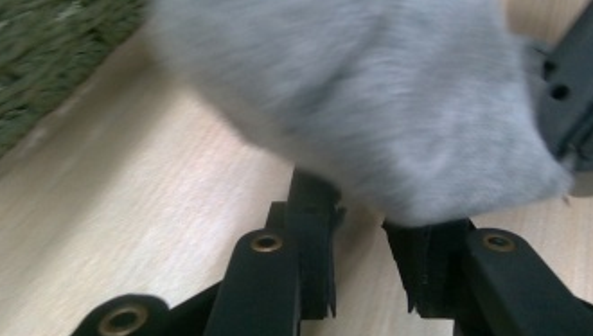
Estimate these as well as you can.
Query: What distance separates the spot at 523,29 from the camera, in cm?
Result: Estimated at 17.3 centimeters.
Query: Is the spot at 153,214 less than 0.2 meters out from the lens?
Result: yes
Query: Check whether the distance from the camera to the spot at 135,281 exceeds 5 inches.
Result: no
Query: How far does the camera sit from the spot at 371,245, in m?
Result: That's 0.114 meters.
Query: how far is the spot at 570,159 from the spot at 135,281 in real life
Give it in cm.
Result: Around 9.9 centimeters.
